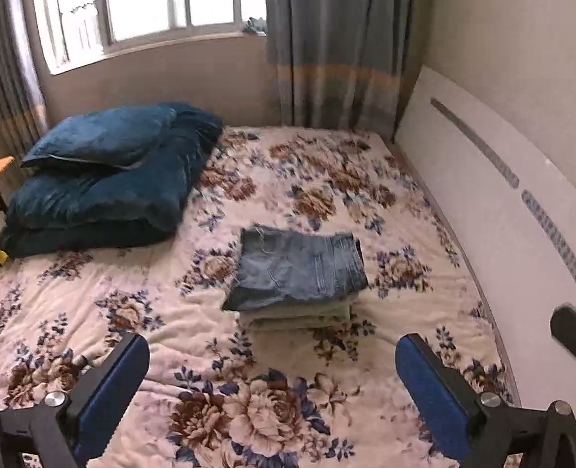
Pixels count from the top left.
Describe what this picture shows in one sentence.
A gripper's two dark fingers reach over a bed with a flower-print cover, where a small stack of folded fabric sits in the middle and dark blue bedding is piled to the left, with windows and curtains behind.

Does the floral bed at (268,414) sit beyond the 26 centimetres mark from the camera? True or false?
true

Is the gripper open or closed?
The gripper is open.

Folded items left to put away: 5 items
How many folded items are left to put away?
There are 5 items left to put away.

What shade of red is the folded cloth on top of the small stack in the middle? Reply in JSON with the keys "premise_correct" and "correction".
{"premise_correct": false, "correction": "The folded cloth on top of the stack is grey-blue, not red."}

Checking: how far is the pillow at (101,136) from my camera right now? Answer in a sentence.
Along the camera's viewing axis, the pillow at (101,136) is 94.0 centimetres out.

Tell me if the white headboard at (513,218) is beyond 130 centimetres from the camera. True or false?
false

